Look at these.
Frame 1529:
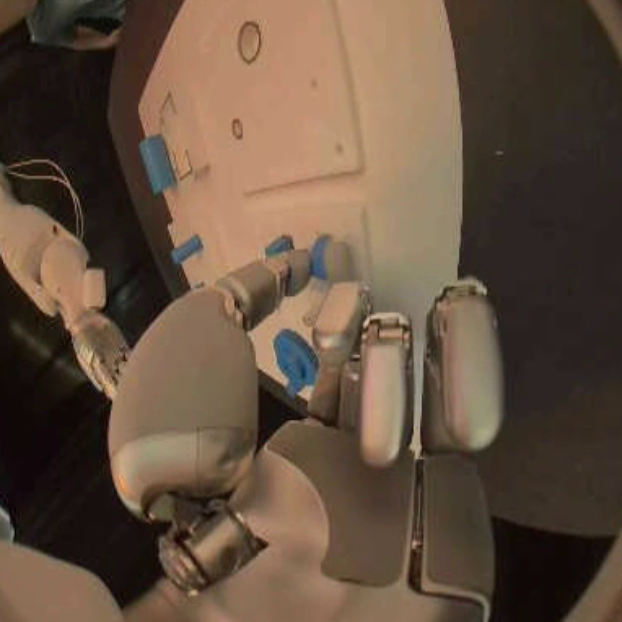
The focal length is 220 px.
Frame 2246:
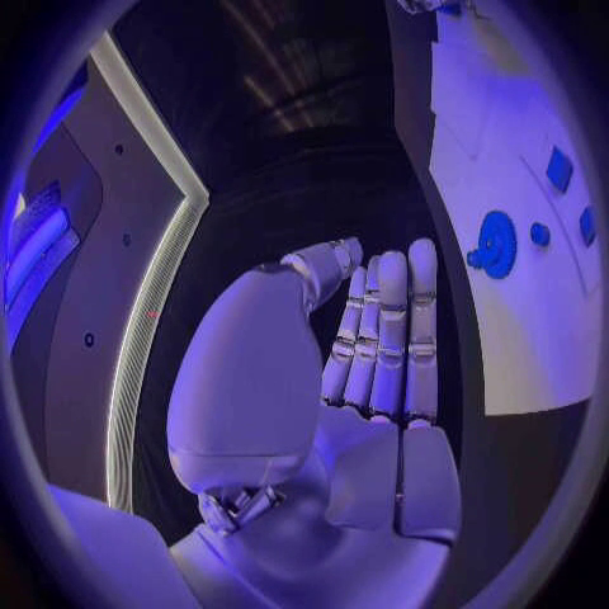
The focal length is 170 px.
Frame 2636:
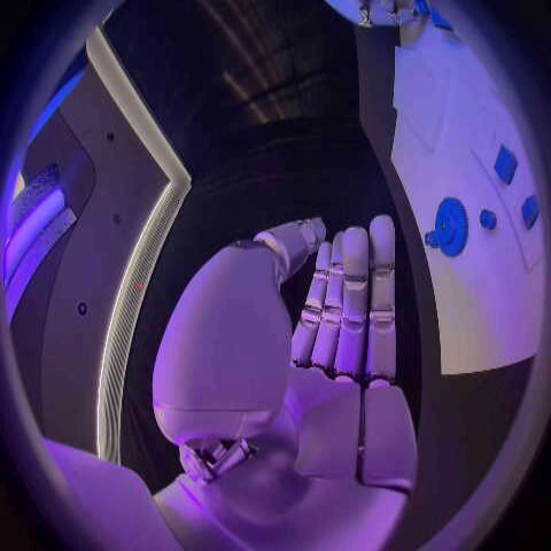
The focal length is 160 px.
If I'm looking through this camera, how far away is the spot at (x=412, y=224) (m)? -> 0.250m
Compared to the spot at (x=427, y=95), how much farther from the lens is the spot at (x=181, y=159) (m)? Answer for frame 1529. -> 0.103m
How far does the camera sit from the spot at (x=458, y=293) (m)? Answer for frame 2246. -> 0.239m
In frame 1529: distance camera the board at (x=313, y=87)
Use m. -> 0.094m
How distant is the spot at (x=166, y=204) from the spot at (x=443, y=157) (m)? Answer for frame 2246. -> 1.888m
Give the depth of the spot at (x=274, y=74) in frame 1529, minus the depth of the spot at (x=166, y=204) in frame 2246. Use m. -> -1.071m
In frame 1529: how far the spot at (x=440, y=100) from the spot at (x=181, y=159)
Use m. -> 0.222m
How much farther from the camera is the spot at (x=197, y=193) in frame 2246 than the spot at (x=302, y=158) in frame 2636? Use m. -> 0.528m
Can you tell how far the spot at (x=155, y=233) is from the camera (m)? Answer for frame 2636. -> 1.209m
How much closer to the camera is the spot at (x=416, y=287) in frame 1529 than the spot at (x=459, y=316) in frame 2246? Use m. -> 0.108m
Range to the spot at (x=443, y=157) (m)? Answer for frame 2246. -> 0.211m
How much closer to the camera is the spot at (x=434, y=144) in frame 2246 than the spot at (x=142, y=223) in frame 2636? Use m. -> 0.893m
